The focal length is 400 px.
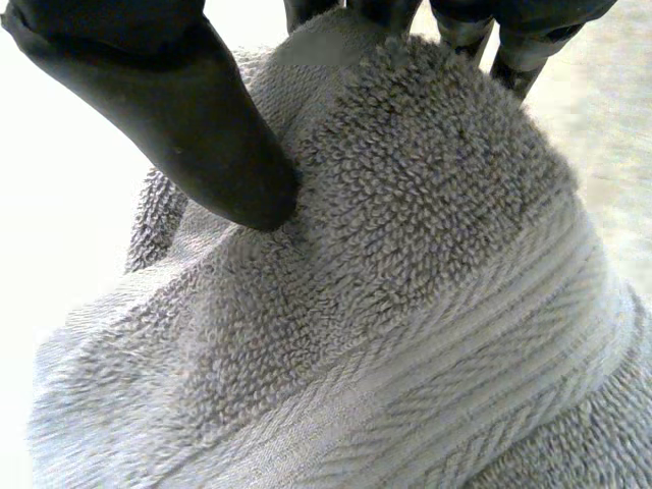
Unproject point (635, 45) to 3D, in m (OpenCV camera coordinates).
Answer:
(0.348, -0.218, 0.443)

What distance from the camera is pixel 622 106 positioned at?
458 mm

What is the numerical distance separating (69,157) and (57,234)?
0.376 feet

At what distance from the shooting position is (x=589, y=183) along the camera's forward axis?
0.492 meters

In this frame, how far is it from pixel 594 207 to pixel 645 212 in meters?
0.050

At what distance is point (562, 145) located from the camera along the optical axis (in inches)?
19.93

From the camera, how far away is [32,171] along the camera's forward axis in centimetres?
57.6

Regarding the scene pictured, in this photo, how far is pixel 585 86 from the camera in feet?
1.578

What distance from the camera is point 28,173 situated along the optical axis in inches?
22.65

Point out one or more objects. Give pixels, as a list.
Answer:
- towel (408, 295)

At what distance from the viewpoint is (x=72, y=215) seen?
22.48 inches

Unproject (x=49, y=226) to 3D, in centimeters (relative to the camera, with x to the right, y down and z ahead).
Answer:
(-38.8, -2.1, 56.6)

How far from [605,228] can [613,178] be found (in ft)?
0.198

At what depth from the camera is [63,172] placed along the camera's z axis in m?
0.577

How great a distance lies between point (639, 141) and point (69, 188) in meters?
0.736
